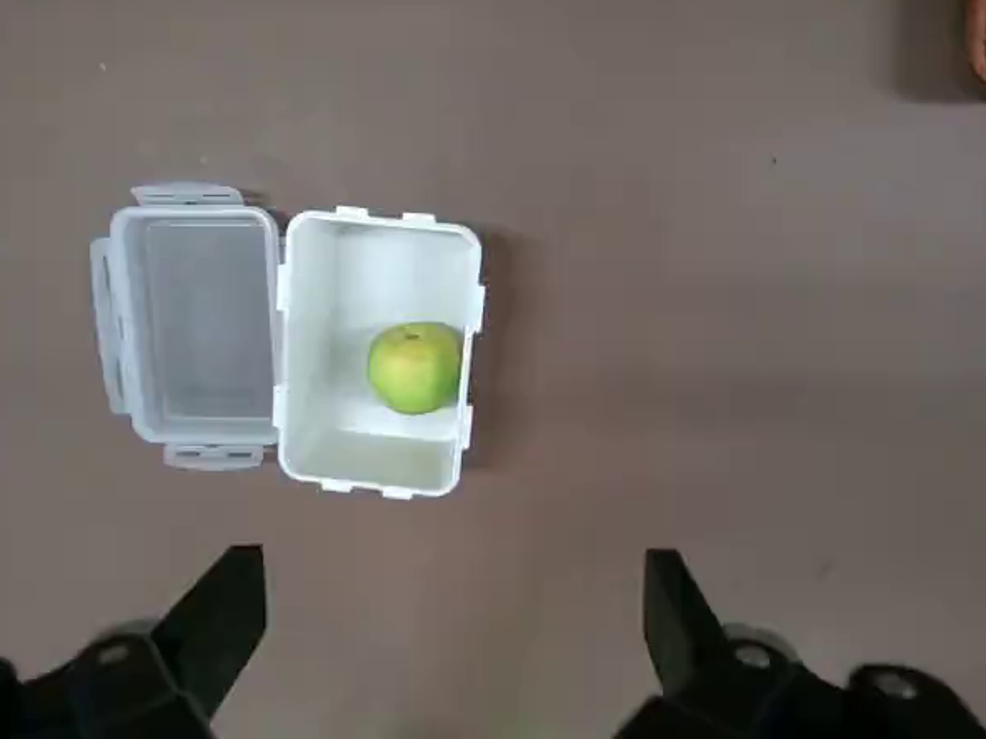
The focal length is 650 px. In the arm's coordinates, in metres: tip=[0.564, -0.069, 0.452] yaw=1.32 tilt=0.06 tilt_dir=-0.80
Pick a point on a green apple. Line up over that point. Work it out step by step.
Green apple: at (415, 367)
Where the gripper would land: (505, 319)
Offset right in the picture: about -0.069 m
Offset up in the picture: about -0.023 m
Picture right, in the arm's axes = (cos(yaw), sin(yaw)) = (cos(1.32), sin(1.32)) = (0.248, 0.969)
Picture up, in the arm's axes = (-sin(yaw), cos(yaw)) = (-0.969, 0.248)
Move = offset right * picture right + offset up * picture up = -0.069 * (0.248, 0.969) + (-0.023) * (-0.969, 0.248) = (0.005, -0.073) m
Target = tip + move = (0.564, -0.069) + (0.005, -0.073) = (0.569, -0.142) m
Distance to move = sqrt(0.005^2 + (-0.073)^2) = 0.073 m
Already lined up (within 0.02 m)? 0.073 >= 0.02, so no
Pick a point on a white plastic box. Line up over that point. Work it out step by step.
White plastic box: at (382, 460)
Where the gripper would land: (505, 319)
Offset right in the picture: about -0.111 m
Offset up in the picture: about -0.120 m
Picture right, in the arm's axes = (cos(yaw), sin(yaw)) = (cos(1.32), sin(1.32)) = (0.248, 0.969)
Picture up, in the arm's axes = (-sin(yaw), cos(yaw)) = (-0.969, 0.248)
Move = offset right * picture right + offset up * picture up = -0.111 * (0.248, 0.969) + (-0.120) * (-0.969, 0.248) = (0.089, -0.137) m
Target = tip + move = (0.564, -0.069) + (0.089, -0.137) = (0.653, -0.206) m
Distance to move = sqrt(0.089^2 + (-0.137)^2) = 0.163 m
Already lined up (within 0.02 m)? 0.163 >= 0.02, so no
